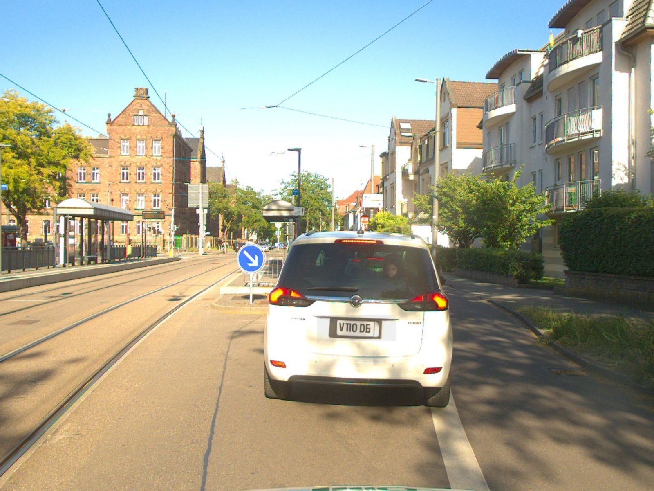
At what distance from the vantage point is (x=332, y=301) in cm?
583

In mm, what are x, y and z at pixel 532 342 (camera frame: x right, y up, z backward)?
(3424, -1540, -11004)

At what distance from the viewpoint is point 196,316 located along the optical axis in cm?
1397

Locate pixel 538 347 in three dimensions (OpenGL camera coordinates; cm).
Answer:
(339, -156, -1059)

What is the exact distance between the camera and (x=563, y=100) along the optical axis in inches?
1154

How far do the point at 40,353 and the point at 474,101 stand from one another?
45526 mm

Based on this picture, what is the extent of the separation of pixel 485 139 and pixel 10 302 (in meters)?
30.8

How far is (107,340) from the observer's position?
33.8 feet

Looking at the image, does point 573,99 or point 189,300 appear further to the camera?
point 573,99

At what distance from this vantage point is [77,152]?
57177 millimetres

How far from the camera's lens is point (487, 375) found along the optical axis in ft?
26.7

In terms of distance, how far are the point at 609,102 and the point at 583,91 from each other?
8.32 feet

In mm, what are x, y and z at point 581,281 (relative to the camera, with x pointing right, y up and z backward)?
(7108, -969, -18446)

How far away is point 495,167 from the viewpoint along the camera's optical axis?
36736 mm

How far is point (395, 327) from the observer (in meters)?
5.79

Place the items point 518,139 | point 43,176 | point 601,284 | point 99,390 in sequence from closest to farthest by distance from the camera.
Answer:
point 99,390, point 601,284, point 518,139, point 43,176

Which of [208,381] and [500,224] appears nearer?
[208,381]

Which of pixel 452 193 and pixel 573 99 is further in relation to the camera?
pixel 452 193

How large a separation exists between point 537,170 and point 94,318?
1021 inches

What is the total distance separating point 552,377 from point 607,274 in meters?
10.0

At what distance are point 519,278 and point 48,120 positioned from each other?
45.9 m

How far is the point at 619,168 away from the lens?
981 inches

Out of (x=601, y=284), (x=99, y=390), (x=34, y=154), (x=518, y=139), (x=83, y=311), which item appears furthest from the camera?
(x=34, y=154)
